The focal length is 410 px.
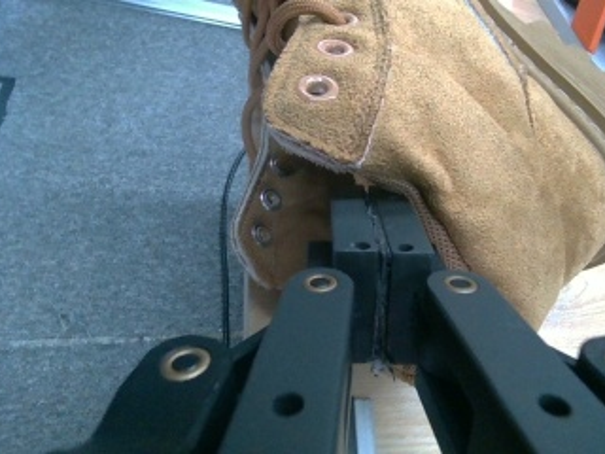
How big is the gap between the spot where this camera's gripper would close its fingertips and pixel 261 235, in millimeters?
35

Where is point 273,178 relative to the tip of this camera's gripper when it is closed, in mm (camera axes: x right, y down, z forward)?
(-23, -9, 11)

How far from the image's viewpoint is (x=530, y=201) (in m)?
0.118

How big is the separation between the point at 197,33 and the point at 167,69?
0.179m

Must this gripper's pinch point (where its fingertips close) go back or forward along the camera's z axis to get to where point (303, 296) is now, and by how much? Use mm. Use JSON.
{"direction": "back", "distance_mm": 34}

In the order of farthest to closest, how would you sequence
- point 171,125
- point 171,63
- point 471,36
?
point 171,63 → point 171,125 → point 471,36

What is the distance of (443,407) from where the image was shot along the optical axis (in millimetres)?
71

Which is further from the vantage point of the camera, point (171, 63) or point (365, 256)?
point (171, 63)

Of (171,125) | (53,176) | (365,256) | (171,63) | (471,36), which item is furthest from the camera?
(171,63)

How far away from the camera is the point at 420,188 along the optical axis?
0.099 meters

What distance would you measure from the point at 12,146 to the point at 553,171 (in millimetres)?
1019

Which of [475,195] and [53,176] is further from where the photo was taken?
[53,176]

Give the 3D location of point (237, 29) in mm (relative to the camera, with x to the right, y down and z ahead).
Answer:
(-191, -588, 1240)

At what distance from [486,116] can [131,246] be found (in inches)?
31.99

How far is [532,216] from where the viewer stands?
0.389 feet

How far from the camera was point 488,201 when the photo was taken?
99 mm

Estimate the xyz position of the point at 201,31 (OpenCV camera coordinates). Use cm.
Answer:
(-28.5, -55.8, 119.6)

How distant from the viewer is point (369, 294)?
8.4 cm

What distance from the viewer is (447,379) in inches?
2.76

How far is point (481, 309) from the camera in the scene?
2.60 inches

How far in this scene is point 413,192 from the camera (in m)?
0.100

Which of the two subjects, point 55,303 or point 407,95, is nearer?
point 407,95

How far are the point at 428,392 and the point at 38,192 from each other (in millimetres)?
941

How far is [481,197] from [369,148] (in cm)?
3.1

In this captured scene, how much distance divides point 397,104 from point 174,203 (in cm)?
85.4

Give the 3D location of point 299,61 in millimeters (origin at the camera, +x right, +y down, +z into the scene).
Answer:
(0, -40, 99)

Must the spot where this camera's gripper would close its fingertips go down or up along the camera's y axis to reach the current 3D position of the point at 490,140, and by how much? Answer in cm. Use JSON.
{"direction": "up", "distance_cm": 2.1}
